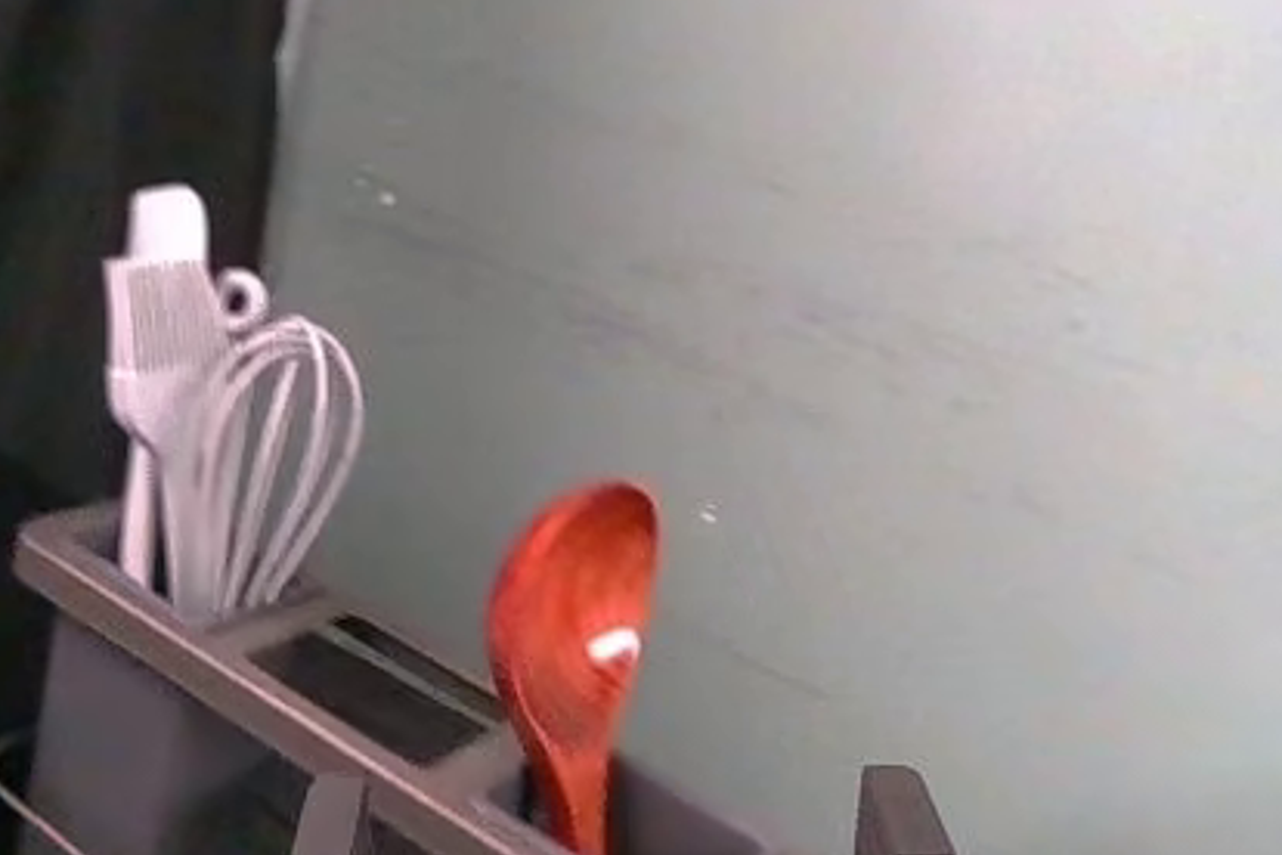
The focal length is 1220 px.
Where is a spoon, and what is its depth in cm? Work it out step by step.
Pixel: (571, 652)
Endpoints: (537, 799), (588, 487)
Size in pixels = √((588 − 537)² + (799 − 487)²) = 316 px
True size ≈ 8.1 cm
Depth = focal length × true size / size in pixels = 1220 × 8.1 / 316 = 31.3 cm
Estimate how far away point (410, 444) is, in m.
0.98
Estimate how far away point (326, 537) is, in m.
1.03
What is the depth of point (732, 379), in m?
0.85
